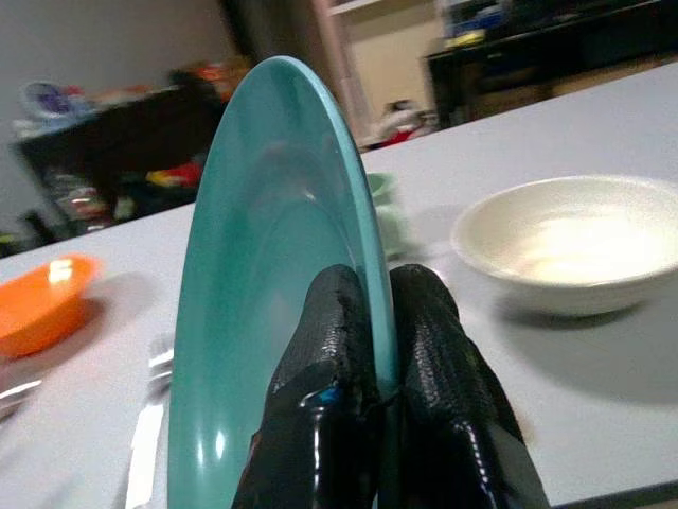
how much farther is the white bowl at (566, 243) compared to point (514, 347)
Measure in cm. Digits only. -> 6.3
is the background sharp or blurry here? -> pretty blurry
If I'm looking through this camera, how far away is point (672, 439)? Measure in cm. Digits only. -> 21.8
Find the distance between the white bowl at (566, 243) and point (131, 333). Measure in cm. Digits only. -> 44.2
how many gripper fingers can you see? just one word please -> two
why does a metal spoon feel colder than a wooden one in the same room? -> metal conducts heat away from your hand faster than wood does.
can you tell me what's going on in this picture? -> a black gripper is holding a teal plate on its edge over a white table, with a white bowl, an orange dish and some cutlery around it.
